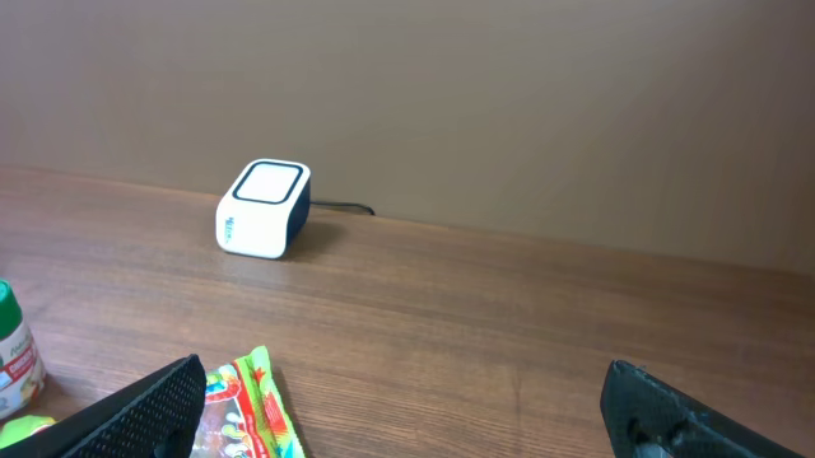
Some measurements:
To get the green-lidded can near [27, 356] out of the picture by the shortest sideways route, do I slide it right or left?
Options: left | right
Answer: left
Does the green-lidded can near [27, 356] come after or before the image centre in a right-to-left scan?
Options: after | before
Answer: after
